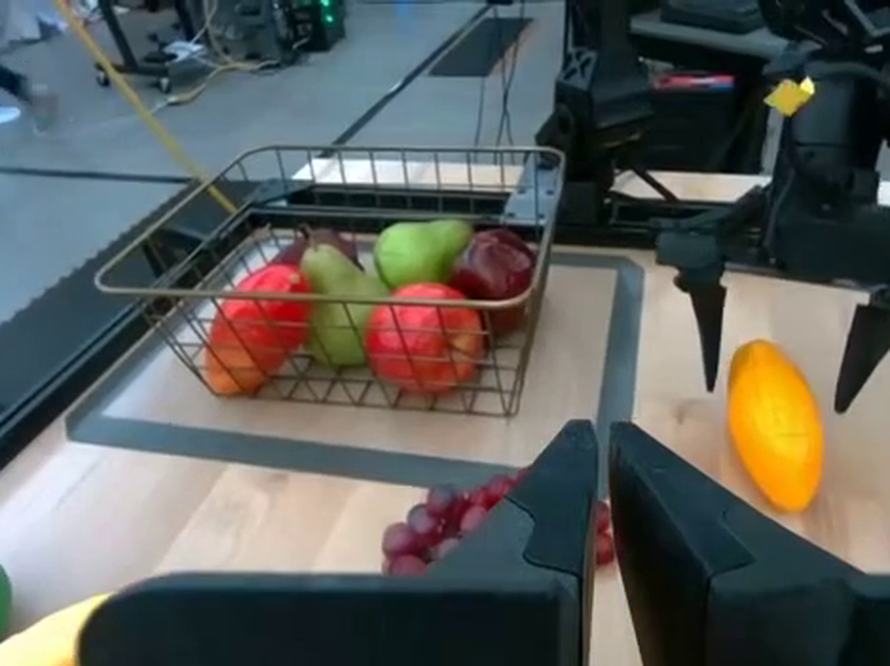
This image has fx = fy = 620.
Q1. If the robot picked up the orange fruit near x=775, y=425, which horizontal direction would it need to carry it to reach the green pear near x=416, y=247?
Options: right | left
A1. left

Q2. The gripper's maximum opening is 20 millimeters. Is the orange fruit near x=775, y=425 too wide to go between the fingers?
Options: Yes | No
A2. Yes

